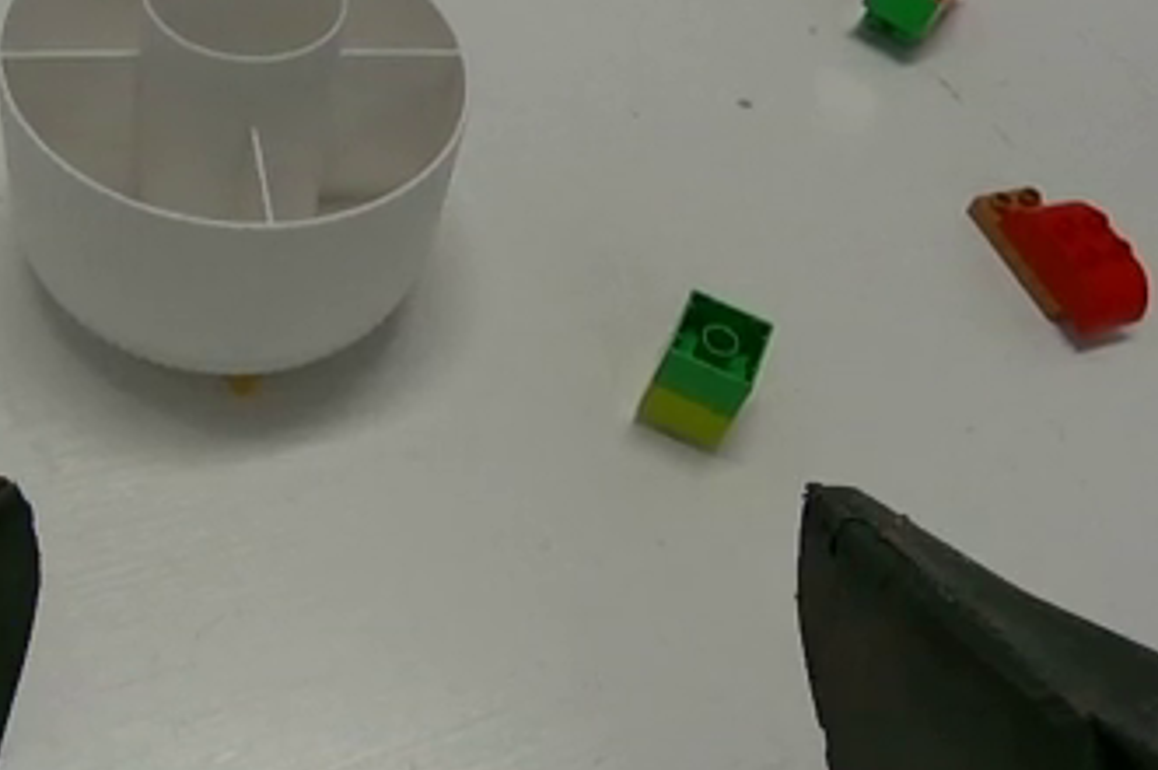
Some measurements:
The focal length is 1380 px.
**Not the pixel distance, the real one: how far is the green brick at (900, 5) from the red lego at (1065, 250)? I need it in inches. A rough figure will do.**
About 6 in

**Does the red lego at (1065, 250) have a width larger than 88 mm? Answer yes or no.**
No

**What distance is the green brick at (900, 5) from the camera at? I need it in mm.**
About 646 mm

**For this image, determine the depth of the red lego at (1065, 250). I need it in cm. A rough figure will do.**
About 56 cm

